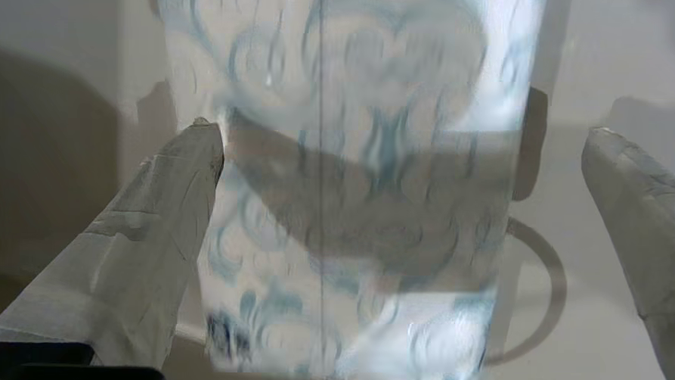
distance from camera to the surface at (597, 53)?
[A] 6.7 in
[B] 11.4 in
A
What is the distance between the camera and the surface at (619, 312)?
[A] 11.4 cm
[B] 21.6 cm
B
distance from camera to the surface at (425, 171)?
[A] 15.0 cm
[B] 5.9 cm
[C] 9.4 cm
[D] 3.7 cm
A
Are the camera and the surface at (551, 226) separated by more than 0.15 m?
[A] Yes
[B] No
A
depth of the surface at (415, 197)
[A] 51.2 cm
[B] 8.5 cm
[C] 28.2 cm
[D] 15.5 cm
D
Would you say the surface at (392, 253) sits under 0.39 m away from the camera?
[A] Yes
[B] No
A
